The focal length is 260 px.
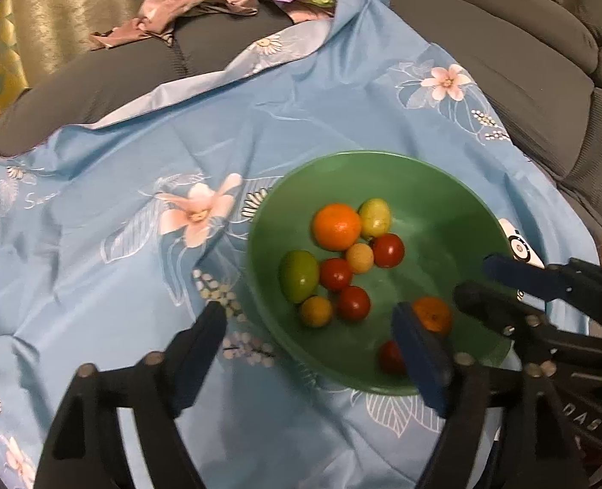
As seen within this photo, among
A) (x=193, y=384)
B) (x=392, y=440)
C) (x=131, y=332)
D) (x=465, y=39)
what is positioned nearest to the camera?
(x=193, y=384)

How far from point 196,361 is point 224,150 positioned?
31.6cm

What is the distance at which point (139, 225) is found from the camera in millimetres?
241

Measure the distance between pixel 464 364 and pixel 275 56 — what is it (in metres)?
0.556

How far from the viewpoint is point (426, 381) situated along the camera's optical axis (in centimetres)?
7.2

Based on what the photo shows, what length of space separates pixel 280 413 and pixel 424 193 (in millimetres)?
230

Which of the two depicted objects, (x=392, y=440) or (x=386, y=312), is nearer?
(x=392, y=440)

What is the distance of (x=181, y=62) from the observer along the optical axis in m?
0.394

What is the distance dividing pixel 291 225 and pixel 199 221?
0.317 feet

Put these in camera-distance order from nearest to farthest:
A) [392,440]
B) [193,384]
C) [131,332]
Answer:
[193,384]
[392,440]
[131,332]

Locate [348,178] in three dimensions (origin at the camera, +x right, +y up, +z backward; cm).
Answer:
(4.5, 6.2, -24.0)

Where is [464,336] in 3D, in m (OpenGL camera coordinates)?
(0.129, -0.075, -0.170)

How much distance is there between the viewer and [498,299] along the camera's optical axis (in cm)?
9.5

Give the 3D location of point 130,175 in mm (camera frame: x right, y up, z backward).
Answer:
(-258, 102, -325)

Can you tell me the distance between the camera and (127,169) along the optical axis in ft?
1.093

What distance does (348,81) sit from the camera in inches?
19.36

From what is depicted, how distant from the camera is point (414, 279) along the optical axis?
0.757ft

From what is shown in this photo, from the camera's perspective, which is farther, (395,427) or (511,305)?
(395,427)

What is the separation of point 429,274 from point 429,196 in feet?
0.250

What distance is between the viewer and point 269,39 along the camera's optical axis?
0.399m

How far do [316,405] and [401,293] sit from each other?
0.413 ft

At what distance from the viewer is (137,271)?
0.773 ft

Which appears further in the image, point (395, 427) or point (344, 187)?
point (344, 187)
